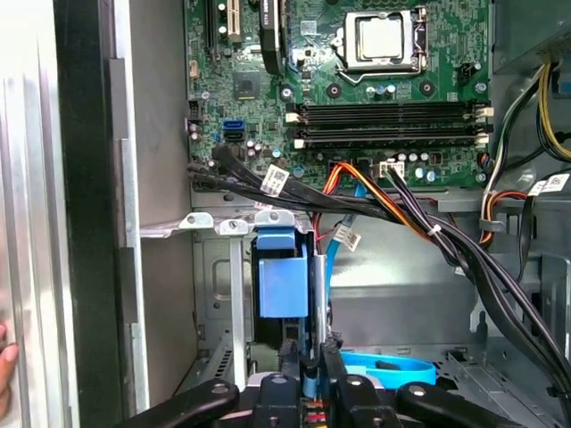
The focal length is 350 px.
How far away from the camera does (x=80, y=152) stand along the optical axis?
5.37 inches

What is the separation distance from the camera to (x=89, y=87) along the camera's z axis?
0.442 feet

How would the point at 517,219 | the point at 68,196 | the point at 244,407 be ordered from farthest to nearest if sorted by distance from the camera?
the point at 517,219 > the point at 68,196 > the point at 244,407

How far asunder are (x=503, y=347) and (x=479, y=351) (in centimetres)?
2.8

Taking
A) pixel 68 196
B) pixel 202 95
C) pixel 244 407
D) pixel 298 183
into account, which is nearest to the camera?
pixel 244 407

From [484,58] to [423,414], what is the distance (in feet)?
0.941

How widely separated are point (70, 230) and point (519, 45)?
0.313 metres

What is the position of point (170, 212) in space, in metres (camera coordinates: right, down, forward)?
(-0.081, -0.004, 0.248)

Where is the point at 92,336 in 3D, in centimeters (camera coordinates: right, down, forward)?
(-7.8, 4.8, 14.1)

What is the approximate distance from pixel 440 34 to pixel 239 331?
10.82 inches

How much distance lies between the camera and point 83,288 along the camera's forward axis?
0.458 ft

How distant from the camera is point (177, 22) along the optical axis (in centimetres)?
27.5

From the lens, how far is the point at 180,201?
27.2 cm

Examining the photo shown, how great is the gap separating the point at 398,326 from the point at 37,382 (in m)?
0.340

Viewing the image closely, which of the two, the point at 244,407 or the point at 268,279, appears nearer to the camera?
the point at 244,407

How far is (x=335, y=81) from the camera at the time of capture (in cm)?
28.5

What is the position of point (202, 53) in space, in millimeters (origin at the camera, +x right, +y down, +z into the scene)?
(-68, -134, 286)

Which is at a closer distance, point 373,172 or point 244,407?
point 244,407

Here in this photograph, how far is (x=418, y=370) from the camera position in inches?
6.69

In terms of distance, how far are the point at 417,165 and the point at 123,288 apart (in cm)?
23.4

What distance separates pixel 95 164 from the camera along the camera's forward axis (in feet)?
0.448

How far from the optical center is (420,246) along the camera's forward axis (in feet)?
1.015
